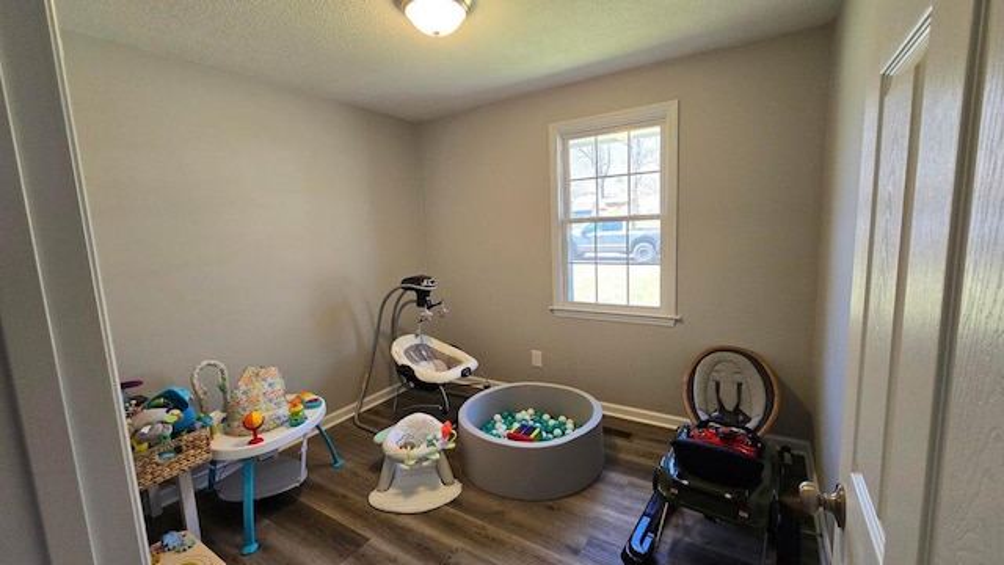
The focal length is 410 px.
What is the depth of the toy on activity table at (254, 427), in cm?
195.5
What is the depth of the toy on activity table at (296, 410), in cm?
212.5
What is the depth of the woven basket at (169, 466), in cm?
175.5
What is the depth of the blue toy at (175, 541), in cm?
169.0
